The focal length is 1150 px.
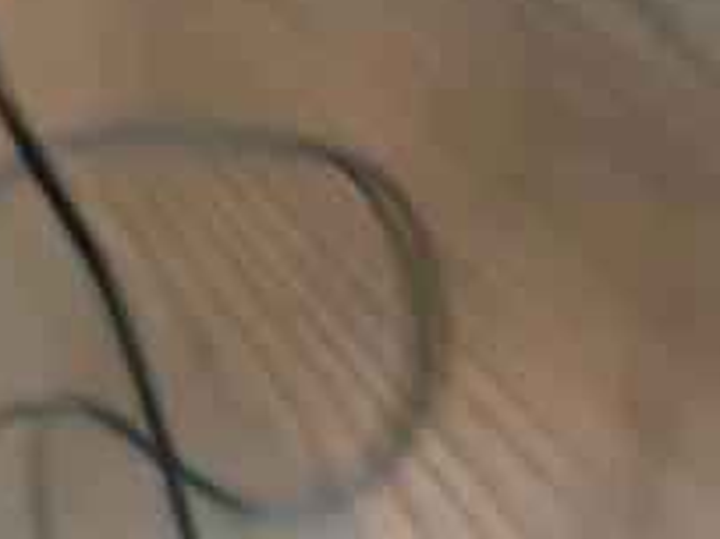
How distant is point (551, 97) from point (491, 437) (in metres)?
0.142

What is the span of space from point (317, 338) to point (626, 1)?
0.186m

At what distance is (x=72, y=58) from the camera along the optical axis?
0.604m

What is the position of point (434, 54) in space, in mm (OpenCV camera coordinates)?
(33, -93, 499)

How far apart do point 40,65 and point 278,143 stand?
171 mm

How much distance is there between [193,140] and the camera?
543 mm

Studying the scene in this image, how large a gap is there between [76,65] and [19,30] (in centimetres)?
5.6

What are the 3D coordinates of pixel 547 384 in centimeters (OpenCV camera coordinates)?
(6.8, 4.2, 41.5)

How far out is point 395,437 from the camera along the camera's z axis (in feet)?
1.424

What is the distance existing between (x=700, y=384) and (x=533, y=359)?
0.061m

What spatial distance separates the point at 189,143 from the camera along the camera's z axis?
0.543m

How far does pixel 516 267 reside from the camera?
0.441 metres

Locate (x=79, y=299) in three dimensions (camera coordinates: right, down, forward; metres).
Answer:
(-0.128, 0.014, 0.534)

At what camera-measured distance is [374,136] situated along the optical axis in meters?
0.496

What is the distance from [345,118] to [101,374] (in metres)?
0.155

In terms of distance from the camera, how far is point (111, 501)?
0.481 metres

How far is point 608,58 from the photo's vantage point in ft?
1.504

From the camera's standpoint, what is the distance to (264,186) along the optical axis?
1.680ft
